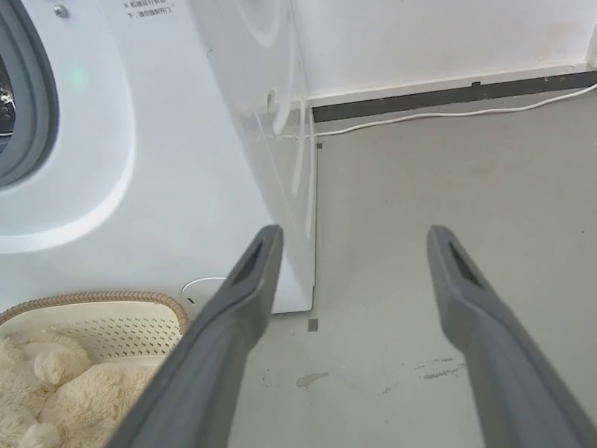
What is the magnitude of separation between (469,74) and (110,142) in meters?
0.757

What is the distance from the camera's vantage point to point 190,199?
37.3cm

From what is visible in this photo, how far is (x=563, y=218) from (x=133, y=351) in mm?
733

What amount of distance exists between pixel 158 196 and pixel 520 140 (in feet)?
2.351

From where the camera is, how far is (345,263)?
0.627 meters

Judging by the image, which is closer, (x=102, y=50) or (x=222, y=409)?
(x=222, y=409)

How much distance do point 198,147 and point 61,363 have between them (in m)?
0.341

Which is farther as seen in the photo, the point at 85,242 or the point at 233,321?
the point at 85,242

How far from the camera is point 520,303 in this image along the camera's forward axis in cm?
50.5

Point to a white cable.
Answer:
[464, 113]

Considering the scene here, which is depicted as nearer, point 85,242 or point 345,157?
point 85,242

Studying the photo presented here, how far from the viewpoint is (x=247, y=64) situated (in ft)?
1.137

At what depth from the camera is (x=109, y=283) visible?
50.1 centimetres

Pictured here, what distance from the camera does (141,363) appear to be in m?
0.579

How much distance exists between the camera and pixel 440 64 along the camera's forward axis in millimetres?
772

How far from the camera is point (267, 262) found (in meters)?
0.097

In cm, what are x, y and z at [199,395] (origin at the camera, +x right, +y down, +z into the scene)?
(-1.7, 3.0, 6.5)

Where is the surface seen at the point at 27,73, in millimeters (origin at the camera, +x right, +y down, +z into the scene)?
(-214, -120, 306)
